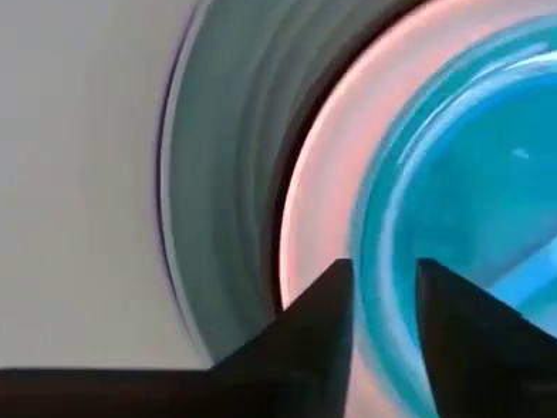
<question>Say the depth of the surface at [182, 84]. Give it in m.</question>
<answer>Close to 0.181m.</answer>
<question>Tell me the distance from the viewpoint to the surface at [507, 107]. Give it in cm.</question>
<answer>Looks like 15.4cm.</answer>
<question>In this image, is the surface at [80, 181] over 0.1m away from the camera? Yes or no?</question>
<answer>Yes</answer>
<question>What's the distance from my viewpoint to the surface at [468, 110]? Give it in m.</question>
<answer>Looks like 0.157m.</answer>
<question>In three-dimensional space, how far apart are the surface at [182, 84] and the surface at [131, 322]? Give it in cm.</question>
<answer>About 9.7cm.</answer>
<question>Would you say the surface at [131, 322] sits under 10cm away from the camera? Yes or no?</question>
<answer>No</answer>
